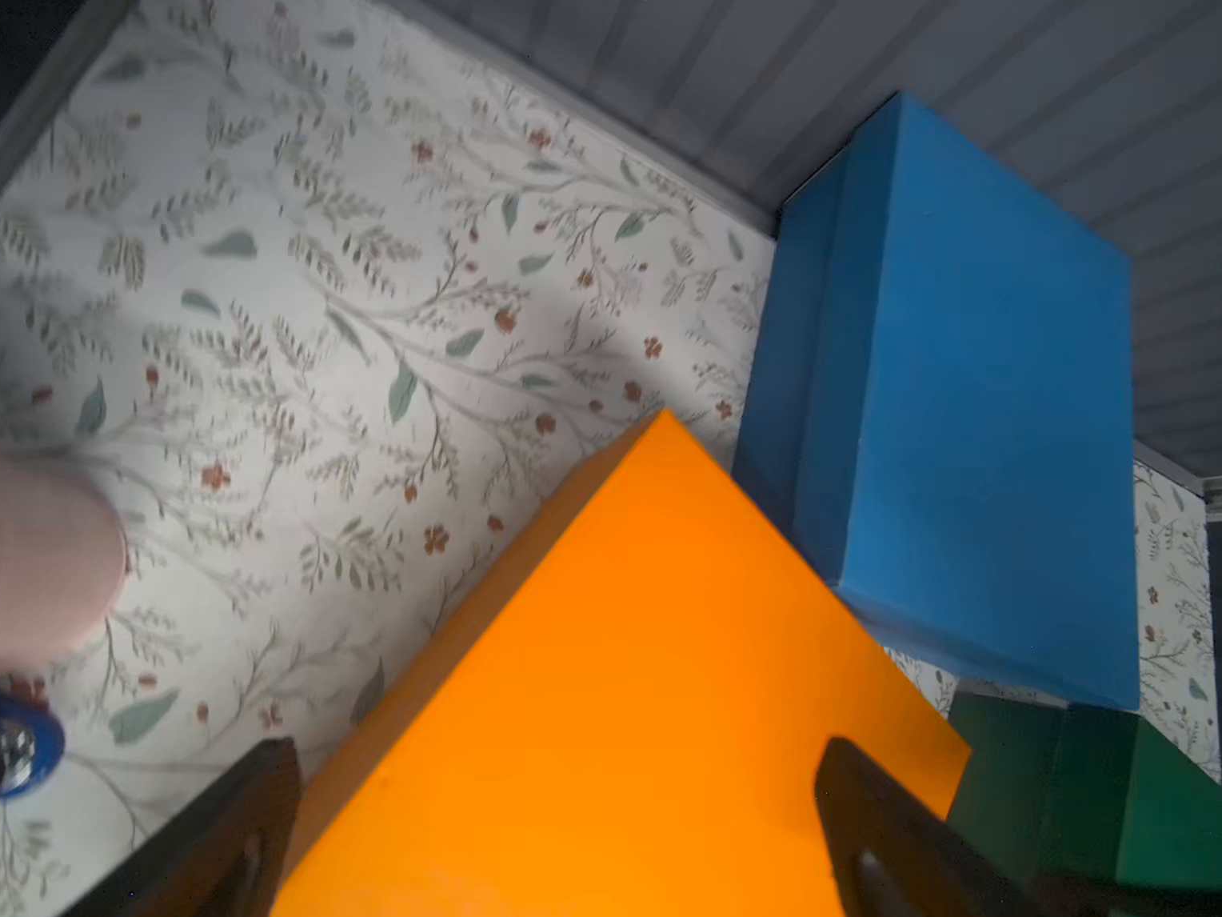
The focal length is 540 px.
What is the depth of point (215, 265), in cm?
32.4
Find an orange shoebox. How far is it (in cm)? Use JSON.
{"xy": [569, 786], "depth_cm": 22.8}
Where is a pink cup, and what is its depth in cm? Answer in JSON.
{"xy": [47, 578], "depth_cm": 21.5}
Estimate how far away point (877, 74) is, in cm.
38.0
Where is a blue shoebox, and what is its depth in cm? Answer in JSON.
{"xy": [937, 435], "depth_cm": 32.7}
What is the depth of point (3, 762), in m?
0.228
